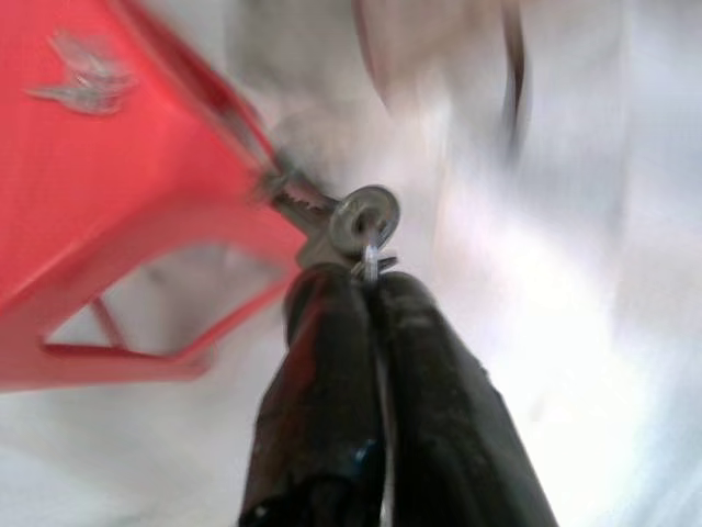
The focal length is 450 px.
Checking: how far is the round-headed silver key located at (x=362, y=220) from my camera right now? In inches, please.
The camera is 4.0 in from the round-headed silver key located at (x=362, y=220).

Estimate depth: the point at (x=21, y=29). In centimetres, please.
Depth: 28.5 cm.

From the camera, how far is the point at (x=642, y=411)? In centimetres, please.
Estimated at 63.9 cm.

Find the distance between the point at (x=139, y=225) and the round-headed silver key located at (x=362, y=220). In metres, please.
roughly 0.225 m

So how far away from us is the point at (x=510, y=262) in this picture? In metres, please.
Around 0.680 m.

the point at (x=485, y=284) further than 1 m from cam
No.

